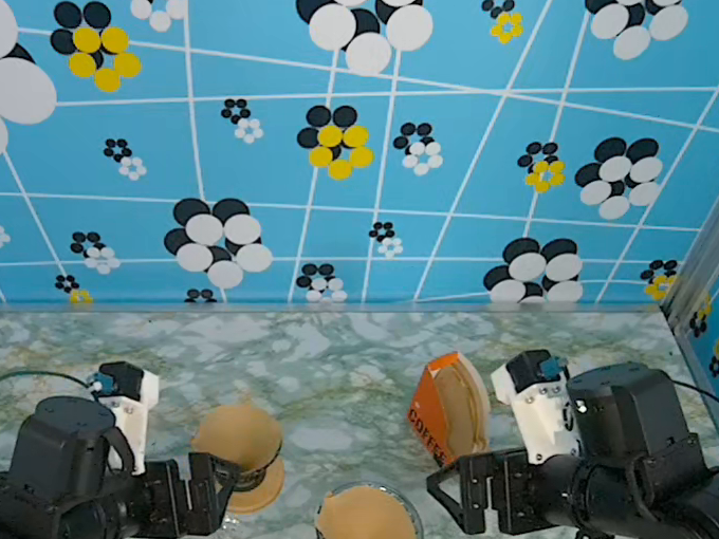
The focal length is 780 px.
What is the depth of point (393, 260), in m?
1.216
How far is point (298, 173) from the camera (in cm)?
109.4
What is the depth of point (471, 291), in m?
1.241
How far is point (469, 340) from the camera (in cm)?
118.9
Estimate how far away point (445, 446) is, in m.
1.012
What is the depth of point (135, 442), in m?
0.640
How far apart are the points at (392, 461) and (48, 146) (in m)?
0.632
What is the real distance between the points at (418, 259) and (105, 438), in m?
0.795
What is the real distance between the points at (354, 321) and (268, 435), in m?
0.414
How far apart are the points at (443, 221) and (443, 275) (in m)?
0.102
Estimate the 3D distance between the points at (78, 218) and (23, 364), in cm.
23.3
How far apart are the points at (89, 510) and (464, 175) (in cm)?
76.2
